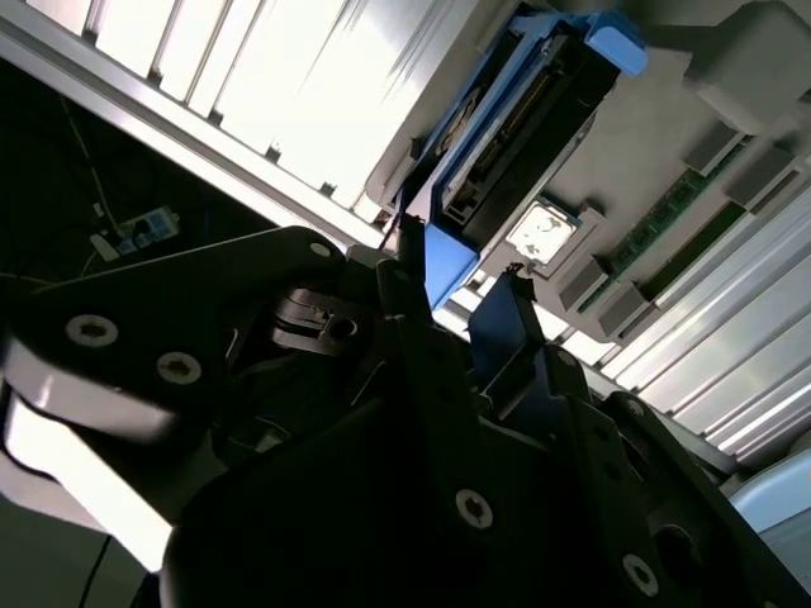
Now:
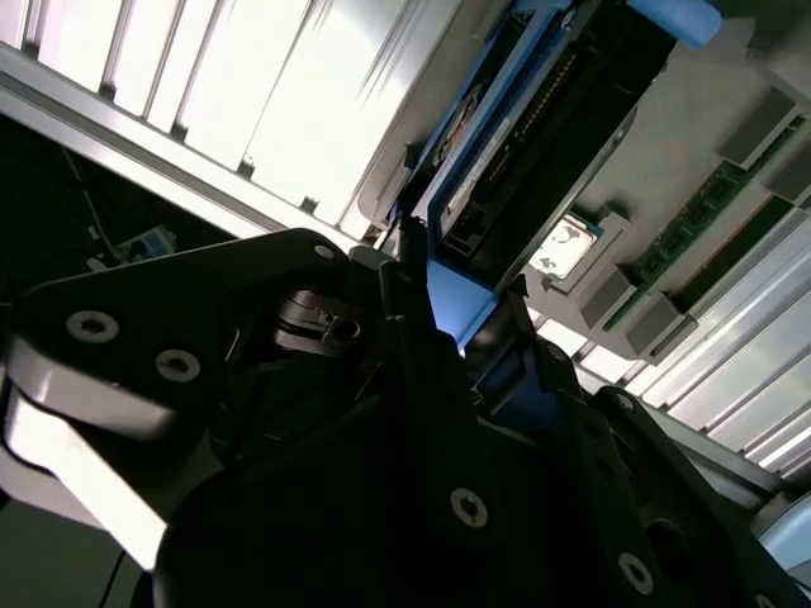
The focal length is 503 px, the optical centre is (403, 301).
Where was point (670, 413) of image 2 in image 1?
[637, 394]
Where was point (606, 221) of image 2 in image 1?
[584, 214]
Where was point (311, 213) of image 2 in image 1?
[328, 196]
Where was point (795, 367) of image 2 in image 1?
[751, 360]
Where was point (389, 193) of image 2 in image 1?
[395, 179]
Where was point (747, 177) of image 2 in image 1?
[703, 184]
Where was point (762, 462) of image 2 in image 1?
[720, 446]
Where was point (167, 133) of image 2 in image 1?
[205, 118]
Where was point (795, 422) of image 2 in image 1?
[746, 407]
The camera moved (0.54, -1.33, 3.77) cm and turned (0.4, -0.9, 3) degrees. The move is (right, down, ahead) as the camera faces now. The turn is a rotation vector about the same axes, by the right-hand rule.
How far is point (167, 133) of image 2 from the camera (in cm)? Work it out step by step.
In image 1: (205, 118)
Lens distortion: small
With the camera's turn undone = (205, 118) rotated by (-0.4, 0.9, -3) degrees = (205, 133)
Disparity in x = 205 - 167 = 38 px
Pixels from centre = 205 - 403 = -198 px
Depth = (focal length * move right - pixels from centre * move ahead) / disparity = (503 * 0.54 - (-198) * 3.77) / 38 = (271.62 - (-746.46)) / 38 = 1018.08 / 38 = 26.8 cm
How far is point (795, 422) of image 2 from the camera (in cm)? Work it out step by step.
In image 1: (746, 407)
Lens distortion: small
With the camera's turn undone = (746, 407) rotated by (-0.4, 0.9, -3) degrees = (763, 393)
Disparity in x = 763 - 795 = -32 px
Pixels from centre = 763 - 403 = 360 px
Depth = (focal length * move right - pixels from centre * move ahead) / disparity = (503 * 0.54 - 360 * 3.77) / (-32) = (271.62 - 1357.2) / (-32) = -1085.58 / (-32) = 33.9 cm
